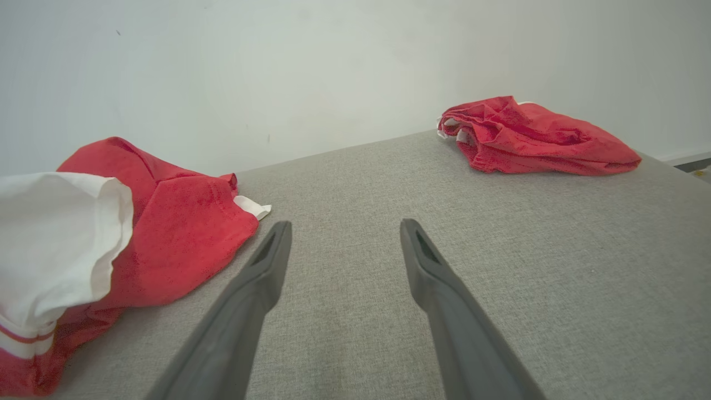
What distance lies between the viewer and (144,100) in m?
0.51

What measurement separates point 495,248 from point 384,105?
43.1 centimetres

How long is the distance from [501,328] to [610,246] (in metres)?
0.11

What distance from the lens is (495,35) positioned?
1.621 ft

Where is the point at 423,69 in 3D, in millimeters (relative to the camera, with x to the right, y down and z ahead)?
(131, -289, 518)

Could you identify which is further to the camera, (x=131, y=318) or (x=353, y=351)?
(x=131, y=318)

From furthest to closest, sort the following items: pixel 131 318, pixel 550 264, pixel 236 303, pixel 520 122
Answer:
pixel 520 122 → pixel 131 318 → pixel 550 264 → pixel 236 303

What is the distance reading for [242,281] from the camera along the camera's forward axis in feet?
0.27

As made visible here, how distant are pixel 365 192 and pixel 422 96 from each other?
35.7cm

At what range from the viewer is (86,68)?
0.47 meters

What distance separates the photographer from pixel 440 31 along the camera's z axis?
0.49 metres

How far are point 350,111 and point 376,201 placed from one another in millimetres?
343

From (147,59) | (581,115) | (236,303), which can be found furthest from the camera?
(581,115)

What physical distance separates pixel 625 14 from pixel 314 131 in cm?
64.0

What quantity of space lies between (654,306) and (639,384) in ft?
0.18

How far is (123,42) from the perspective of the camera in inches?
18.07

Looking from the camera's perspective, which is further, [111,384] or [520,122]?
[520,122]

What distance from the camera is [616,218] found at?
0.682 feet

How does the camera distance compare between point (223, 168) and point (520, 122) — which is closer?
point (520, 122)

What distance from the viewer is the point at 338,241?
0.773 feet

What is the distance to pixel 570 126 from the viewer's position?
253mm

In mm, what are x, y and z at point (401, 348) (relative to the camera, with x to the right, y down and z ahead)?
(27, 76, 158)

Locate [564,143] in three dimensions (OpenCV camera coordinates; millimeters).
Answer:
(204, -75, 259)
